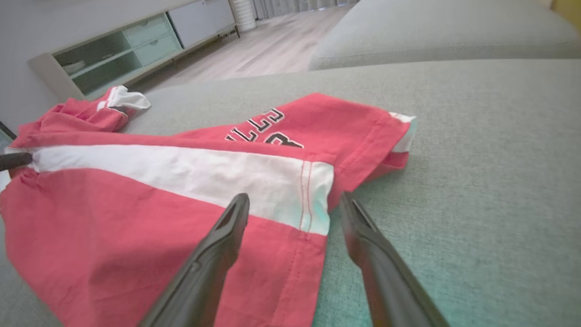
- I'd like to know which is nearer the camera: the low cabinet at (136,45) or pixel (403,165).
- Pixel (403,165).
- how far away is the garment at (159,190) from pixel (58,121)
Give it in cm. No need to be exact.
- 28 cm.
- What depth would a depth sensor at the camera report for the garment at (159,190) (cm)? No need to be exact.
- 15 cm.
- Which of the two, pixel (495,197) or pixel (58,121), is further from the camera?
- Pixel (58,121).
- Let me know the depth of pixel (280,137). Give it in cm. No need to be exact.
- 16 cm.
- depth from camera for pixel (212,99)
Give it in cm. No need to be exact.
- 35 cm.
- Let me know the depth of pixel (406,233). Give it in cm. No need to be exact.
- 13 cm.
